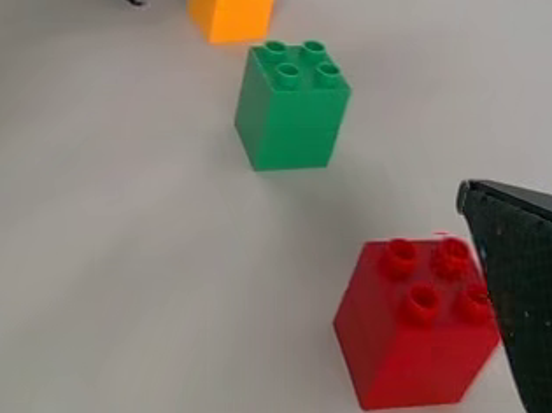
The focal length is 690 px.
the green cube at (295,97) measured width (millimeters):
43
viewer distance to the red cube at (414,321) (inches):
6.9
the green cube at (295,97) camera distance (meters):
0.248
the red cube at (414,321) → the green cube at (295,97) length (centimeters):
9.8
